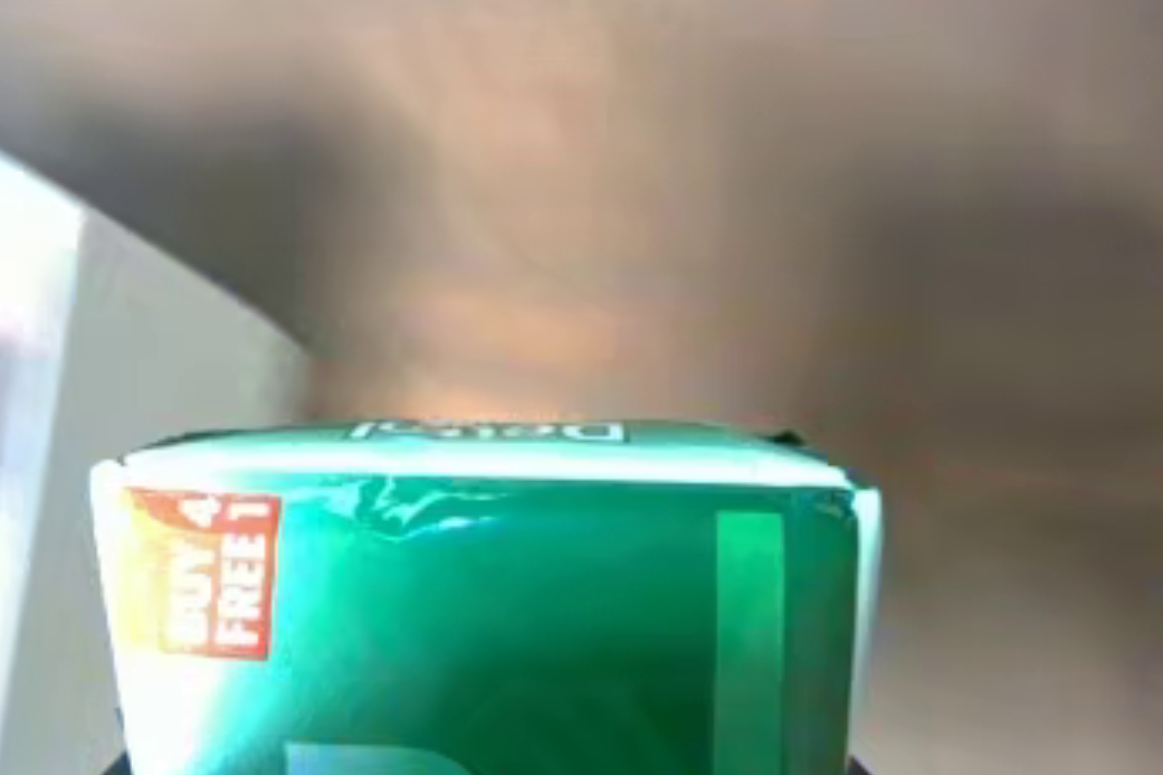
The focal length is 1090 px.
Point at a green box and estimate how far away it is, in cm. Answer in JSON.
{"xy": [487, 629], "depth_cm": 6.6}
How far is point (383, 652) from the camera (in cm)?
6.6
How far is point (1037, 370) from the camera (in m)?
0.221
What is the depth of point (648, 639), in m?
0.065
